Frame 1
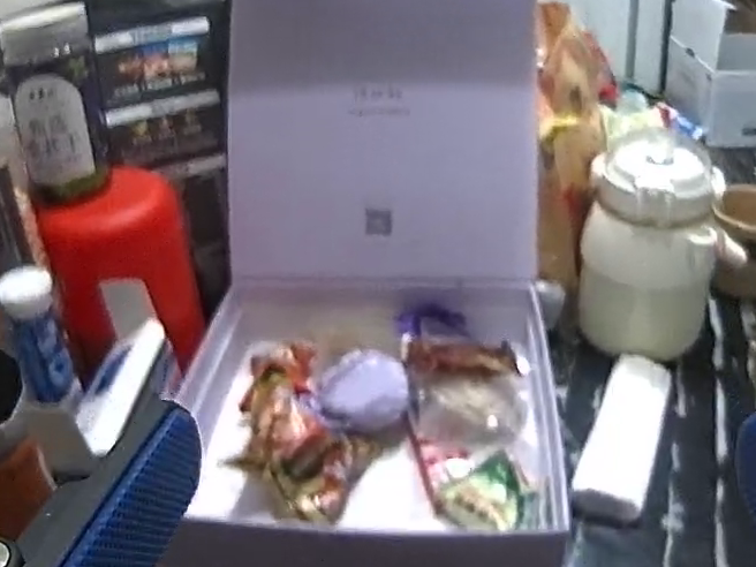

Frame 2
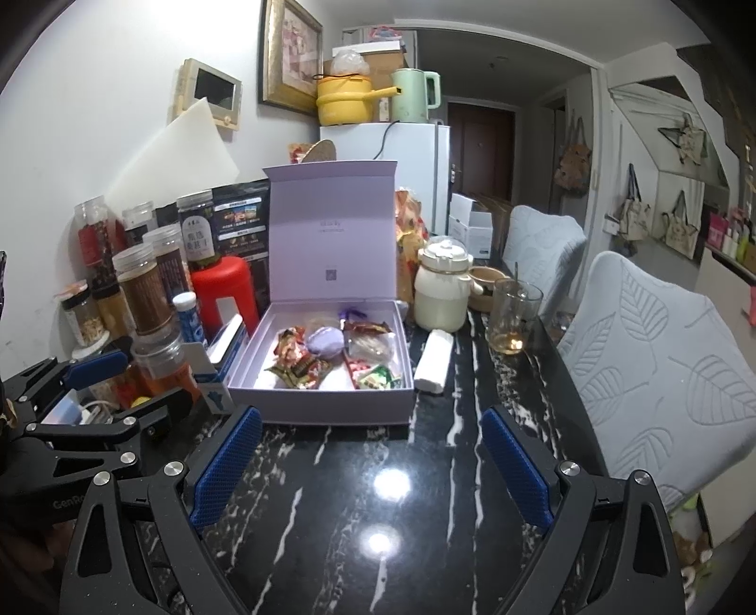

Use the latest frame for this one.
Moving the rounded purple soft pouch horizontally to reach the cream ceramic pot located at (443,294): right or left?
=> right
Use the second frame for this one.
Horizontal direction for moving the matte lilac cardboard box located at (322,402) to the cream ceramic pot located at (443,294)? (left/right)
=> right
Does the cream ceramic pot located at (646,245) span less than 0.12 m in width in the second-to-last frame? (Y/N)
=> Y
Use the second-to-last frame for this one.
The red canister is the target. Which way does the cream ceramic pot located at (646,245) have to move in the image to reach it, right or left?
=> left
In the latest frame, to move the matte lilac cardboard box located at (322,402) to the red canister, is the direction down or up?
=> up
